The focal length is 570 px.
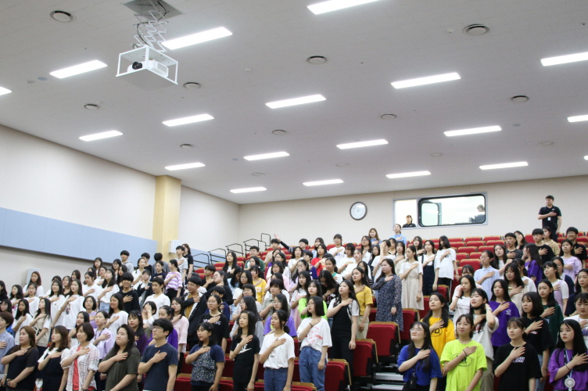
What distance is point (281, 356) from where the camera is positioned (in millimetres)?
5863

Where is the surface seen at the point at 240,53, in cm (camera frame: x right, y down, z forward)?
(-85, -224, 903)

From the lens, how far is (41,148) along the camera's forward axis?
13386 mm

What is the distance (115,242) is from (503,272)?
10.7 meters

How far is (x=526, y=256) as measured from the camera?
8.26 metres

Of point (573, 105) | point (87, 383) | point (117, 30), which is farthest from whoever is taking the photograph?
point (573, 105)

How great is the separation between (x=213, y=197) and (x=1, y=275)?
815cm

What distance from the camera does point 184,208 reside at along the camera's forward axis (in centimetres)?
1773

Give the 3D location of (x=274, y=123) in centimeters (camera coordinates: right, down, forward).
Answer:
(-43, -152, 1216)

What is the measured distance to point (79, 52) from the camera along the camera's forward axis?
30.0 feet

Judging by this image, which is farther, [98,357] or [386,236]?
[386,236]

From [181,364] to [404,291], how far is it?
3.70m

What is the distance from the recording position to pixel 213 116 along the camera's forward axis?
38.5 feet

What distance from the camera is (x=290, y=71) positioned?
9671mm

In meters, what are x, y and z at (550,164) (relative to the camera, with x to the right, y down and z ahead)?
(6.51, -0.78, 14.83)

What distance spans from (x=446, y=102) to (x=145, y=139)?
22.4ft

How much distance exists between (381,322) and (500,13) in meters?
4.46

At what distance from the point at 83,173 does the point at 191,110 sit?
4.61 metres

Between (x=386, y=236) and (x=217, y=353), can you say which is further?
(x=386, y=236)

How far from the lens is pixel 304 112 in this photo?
11468 mm

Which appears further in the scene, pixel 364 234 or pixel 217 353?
pixel 364 234

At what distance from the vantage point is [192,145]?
1363 centimetres

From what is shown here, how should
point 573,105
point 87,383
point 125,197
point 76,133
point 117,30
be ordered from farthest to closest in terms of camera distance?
point 125,197, point 76,133, point 573,105, point 117,30, point 87,383
